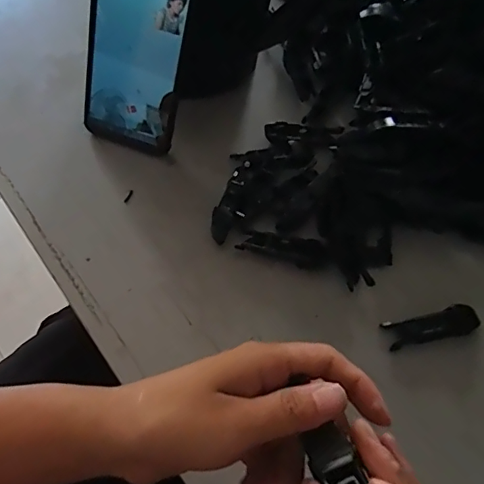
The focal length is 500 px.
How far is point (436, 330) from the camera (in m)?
0.353
